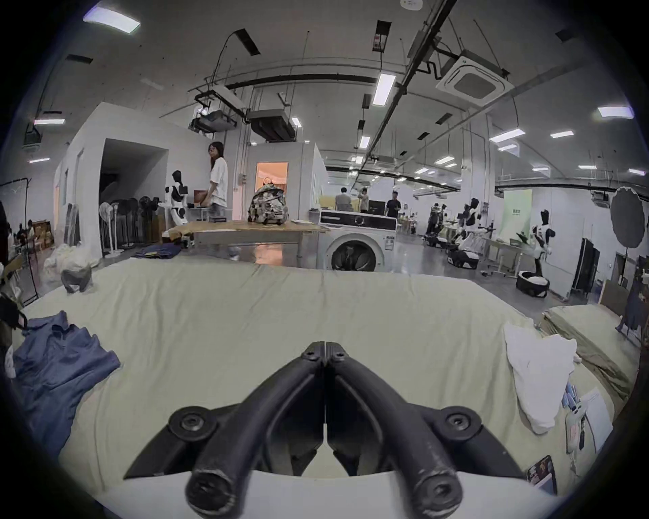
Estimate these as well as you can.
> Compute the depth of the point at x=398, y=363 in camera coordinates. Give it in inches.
Depth: 13.8 in.
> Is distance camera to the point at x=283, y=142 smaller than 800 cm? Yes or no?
yes
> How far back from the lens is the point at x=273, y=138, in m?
Estimated at 5.297 m.
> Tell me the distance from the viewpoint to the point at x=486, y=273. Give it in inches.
That's 119.2 in.
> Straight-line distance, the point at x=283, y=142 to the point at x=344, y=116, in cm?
About 329.4 cm apart.
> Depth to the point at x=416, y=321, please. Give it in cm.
Looks like 50.8 cm.
